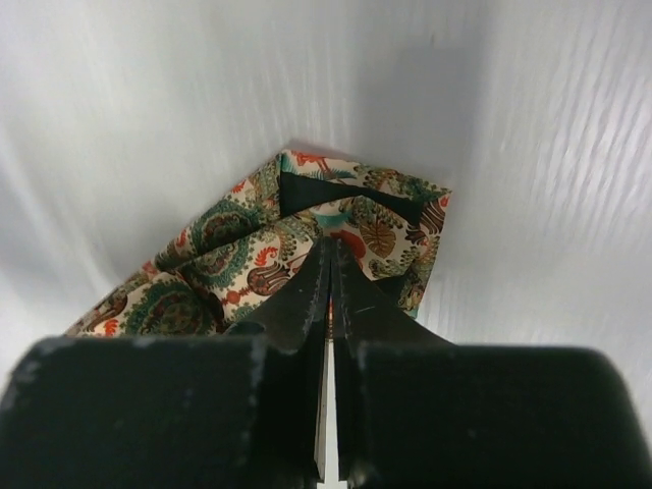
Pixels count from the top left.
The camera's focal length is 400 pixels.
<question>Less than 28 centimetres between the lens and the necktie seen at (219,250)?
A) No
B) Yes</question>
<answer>B</answer>
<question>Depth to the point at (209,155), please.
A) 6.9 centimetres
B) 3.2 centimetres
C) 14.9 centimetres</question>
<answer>C</answer>
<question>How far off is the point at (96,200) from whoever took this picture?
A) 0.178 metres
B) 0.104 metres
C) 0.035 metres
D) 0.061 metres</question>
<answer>A</answer>
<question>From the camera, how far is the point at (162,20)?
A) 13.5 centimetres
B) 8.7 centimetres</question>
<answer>A</answer>
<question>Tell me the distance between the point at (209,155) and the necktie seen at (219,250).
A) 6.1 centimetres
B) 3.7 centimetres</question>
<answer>B</answer>
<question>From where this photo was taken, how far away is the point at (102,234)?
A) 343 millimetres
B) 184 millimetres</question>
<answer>B</answer>
